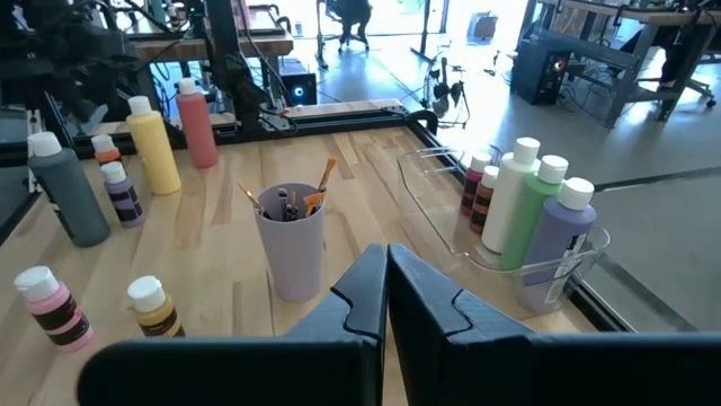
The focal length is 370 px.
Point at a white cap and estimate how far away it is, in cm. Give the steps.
Position in the image: (36, 282)
Edges: (28, 270), (46, 298)
Size in pixels = sqrt((46 - 28)^2 + (298 - 270)^2) = 33 px
True size ≈ 3.2 cm
Depth = focal length * true size / size in pixels = 370 * 3.2 / 33 = 35.9 cm
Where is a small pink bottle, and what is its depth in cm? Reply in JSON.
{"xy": [53, 308], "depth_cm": 35.3}
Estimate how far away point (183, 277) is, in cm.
47.1
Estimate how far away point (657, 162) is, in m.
2.414
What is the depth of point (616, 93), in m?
2.795
